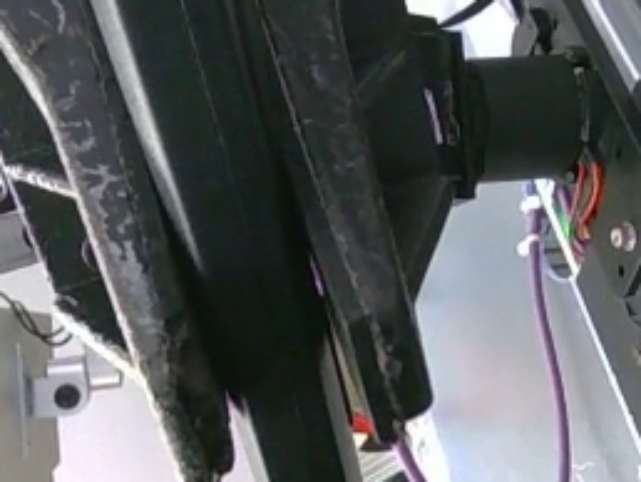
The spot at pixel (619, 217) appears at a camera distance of 0.475m.
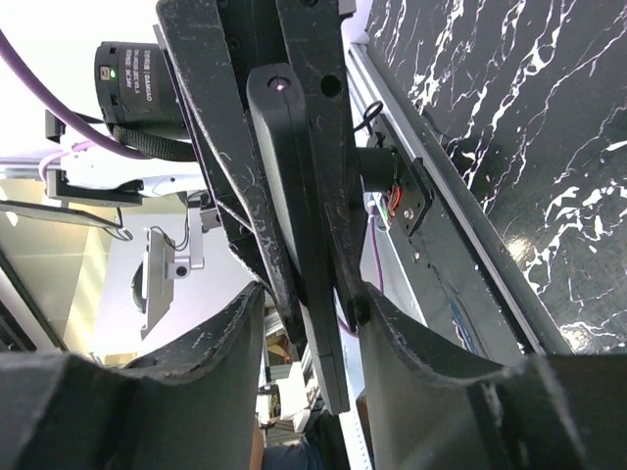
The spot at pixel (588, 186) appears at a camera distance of 0.270m.
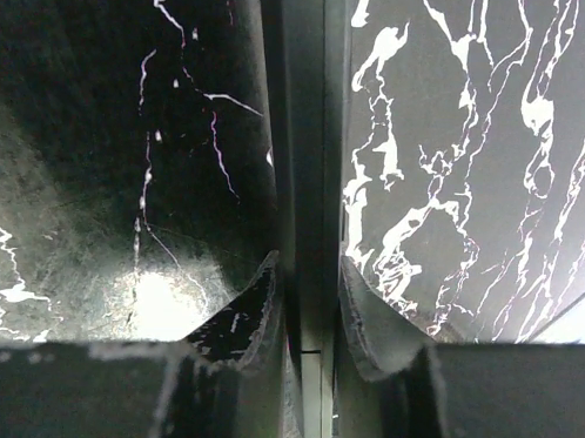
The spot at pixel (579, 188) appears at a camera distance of 0.263m.
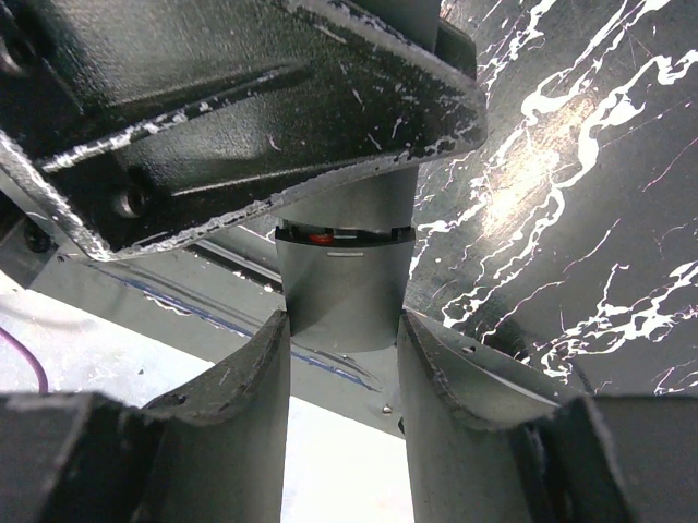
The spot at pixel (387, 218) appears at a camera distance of 0.107m.
